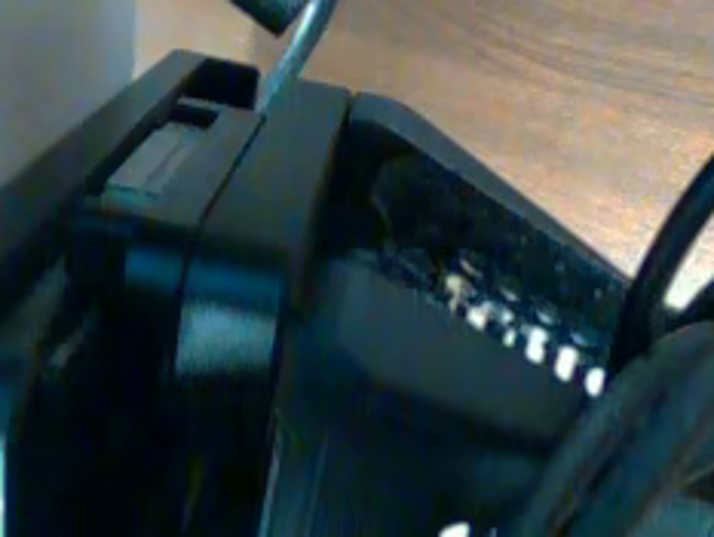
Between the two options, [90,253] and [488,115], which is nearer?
[90,253]

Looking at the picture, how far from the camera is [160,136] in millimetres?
112

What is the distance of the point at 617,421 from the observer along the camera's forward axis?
0.259ft

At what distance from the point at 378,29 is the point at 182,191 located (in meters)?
0.674

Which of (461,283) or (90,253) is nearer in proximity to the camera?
(90,253)

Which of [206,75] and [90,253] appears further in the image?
[206,75]

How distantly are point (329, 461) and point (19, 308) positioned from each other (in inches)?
0.98

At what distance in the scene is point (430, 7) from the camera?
2.279 ft

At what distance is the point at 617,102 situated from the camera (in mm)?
547

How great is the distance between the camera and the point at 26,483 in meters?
0.066

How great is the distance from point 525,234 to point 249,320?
61 millimetres

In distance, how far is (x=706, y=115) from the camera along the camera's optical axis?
0.496m

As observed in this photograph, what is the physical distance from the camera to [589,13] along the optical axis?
0.568m

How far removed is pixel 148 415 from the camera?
0.273 ft

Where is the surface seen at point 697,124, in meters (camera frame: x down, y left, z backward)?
(-0.074, -0.175, -0.501)

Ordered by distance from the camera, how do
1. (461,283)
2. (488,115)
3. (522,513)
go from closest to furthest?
(522,513), (461,283), (488,115)

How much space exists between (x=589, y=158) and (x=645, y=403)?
1.640 feet

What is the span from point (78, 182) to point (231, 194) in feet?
0.044

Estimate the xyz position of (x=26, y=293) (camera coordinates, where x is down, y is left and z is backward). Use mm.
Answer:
(2, 24, -77)

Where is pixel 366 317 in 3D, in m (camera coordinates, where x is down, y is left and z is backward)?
(0.004, -0.001, -0.083)

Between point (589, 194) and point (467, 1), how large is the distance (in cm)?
17.4

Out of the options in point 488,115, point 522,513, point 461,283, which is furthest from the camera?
point 488,115

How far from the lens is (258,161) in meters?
0.105
